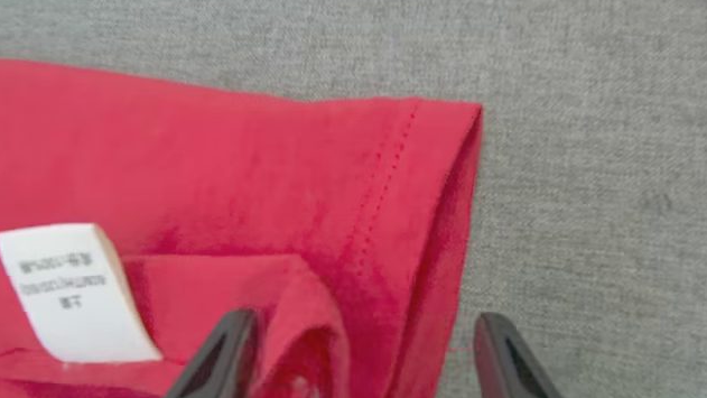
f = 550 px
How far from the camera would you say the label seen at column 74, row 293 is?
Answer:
109 millimeters
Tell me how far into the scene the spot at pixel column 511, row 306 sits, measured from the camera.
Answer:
120 millimeters
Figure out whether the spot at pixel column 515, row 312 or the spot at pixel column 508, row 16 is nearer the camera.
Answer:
the spot at pixel column 515, row 312
